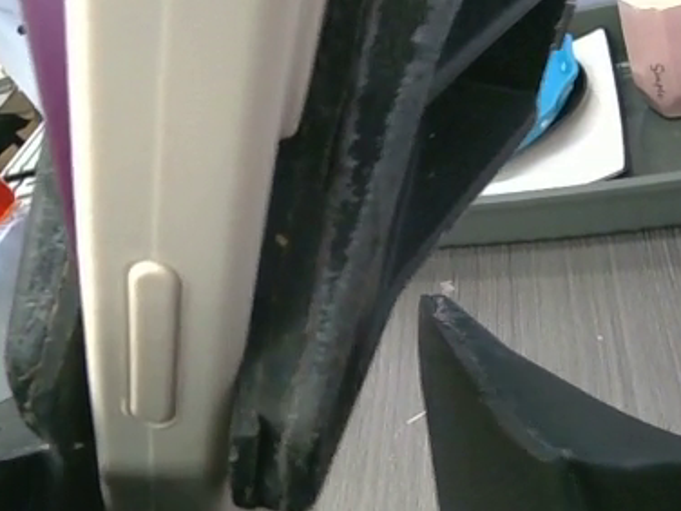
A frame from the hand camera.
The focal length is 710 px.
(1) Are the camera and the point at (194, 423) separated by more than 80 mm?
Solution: No.
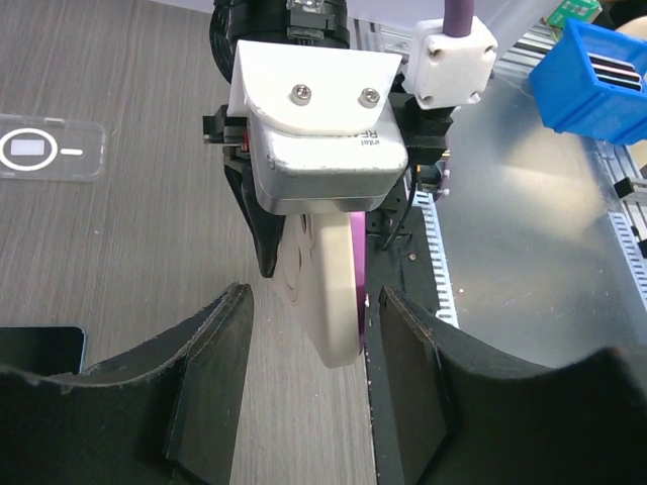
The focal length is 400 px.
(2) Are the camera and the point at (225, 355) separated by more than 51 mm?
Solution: Yes.
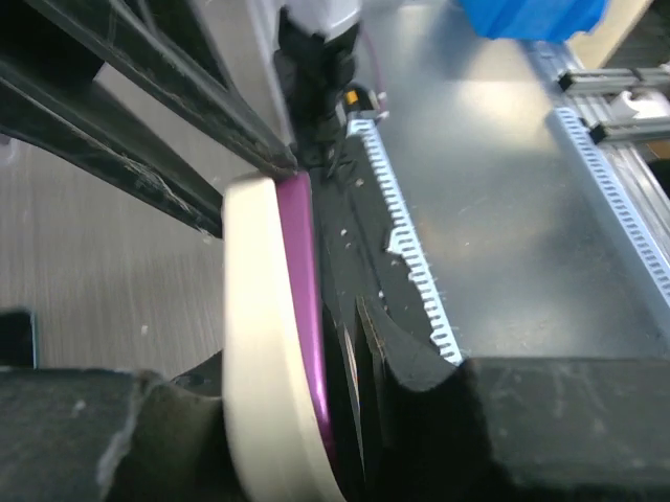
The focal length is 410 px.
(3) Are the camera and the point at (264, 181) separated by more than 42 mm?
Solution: Yes.
